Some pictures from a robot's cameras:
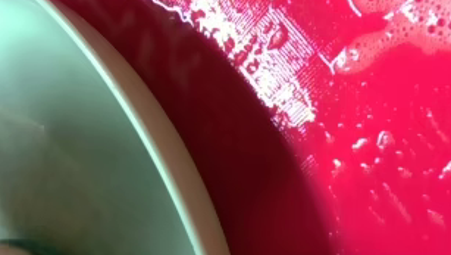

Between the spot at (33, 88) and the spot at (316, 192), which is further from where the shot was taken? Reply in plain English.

I'd go with the spot at (33, 88).

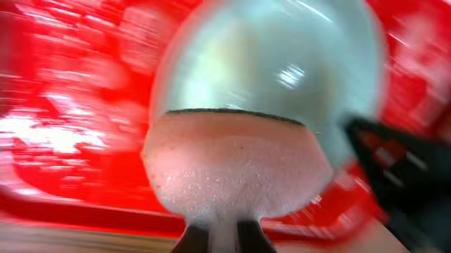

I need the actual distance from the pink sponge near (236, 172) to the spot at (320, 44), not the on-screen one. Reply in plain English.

Approximately 15.7 cm.

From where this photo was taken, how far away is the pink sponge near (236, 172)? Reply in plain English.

The depth is 6.9 cm.

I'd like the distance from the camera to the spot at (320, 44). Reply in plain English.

It's 18.3 cm away.

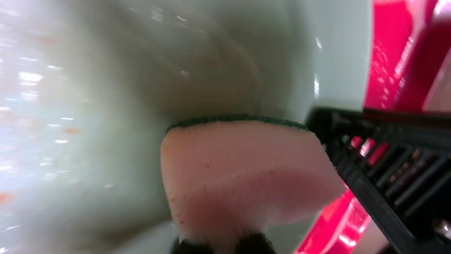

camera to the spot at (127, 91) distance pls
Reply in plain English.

The spot at (127, 91) sits about 6.3 cm away.

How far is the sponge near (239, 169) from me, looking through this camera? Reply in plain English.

The depth is 6.5 cm.

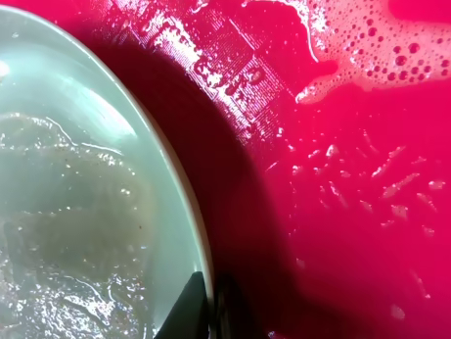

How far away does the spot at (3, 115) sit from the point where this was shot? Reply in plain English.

It's roughly 11.9 cm from the lens.

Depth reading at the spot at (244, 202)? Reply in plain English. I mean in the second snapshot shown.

Somewhere near 6.8 cm.

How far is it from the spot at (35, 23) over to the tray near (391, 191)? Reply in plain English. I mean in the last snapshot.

Around 11.4 cm.

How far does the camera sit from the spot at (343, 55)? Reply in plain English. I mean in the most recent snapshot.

7.3 cm, roughly.

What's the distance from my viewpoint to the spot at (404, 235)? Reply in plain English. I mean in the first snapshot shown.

Roughly 7.8 cm.

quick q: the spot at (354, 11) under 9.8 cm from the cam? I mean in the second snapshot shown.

No

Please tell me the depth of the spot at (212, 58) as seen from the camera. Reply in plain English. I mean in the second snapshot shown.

Close to 16.9 cm.

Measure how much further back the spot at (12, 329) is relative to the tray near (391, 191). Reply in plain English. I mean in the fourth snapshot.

by 5.6 cm

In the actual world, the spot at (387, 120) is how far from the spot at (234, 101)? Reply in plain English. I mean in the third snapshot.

Somewhere around 6.3 cm.

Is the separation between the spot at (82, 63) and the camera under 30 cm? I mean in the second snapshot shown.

Yes

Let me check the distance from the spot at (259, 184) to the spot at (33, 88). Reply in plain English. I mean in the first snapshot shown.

About 6.3 cm.

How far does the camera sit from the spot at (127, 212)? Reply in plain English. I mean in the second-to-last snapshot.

Around 7.8 cm.

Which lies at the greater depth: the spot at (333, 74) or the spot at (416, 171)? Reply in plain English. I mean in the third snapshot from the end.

The more distant is the spot at (333, 74).

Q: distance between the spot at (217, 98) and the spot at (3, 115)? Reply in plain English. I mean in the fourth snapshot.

It's about 8.9 cm.

